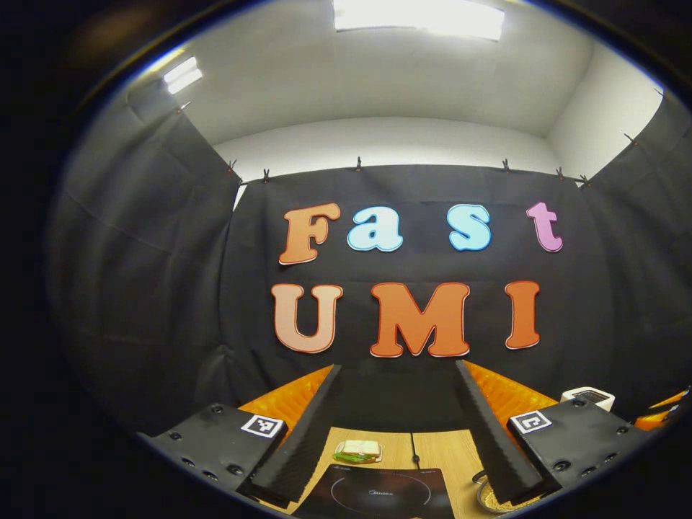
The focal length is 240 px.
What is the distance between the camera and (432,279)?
2.628 ft

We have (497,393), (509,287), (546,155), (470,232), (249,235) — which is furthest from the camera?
(546,155)

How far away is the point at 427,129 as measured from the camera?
6.629 ft

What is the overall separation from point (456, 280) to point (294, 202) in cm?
88.9

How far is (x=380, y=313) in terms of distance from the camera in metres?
0.81

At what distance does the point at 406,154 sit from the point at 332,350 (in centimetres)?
208.0

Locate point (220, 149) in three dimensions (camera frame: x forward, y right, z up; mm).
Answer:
(2608, -1914, 1751)

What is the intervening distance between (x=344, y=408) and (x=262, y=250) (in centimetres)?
89.2

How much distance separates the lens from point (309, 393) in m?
0.11

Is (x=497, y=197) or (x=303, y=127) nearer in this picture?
(x=497, y=197)

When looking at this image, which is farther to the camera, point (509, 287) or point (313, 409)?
point (509, 287)

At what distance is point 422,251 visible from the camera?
855mm

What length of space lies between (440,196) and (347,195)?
0.44 metres

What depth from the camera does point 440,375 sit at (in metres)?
0.68

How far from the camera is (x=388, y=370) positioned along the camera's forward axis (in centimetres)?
73.8

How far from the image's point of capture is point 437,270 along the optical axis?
807 millimetres

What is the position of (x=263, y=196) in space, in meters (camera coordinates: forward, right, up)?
(1.246, -0.495, 0.410)
